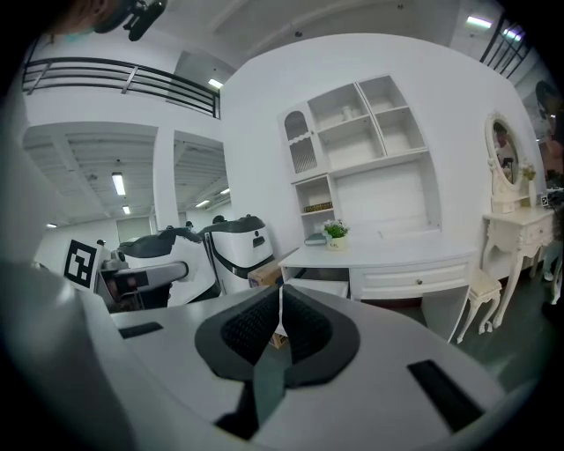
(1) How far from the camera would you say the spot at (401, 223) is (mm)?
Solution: 824 millimeters
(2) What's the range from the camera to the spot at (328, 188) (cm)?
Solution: 109.6 centimeters
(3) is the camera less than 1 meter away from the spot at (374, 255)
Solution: yes
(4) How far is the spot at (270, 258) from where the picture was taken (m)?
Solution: 1.271 meters
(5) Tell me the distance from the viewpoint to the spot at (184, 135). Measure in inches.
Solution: 56.1 inches
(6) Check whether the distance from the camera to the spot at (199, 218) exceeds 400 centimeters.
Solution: yes
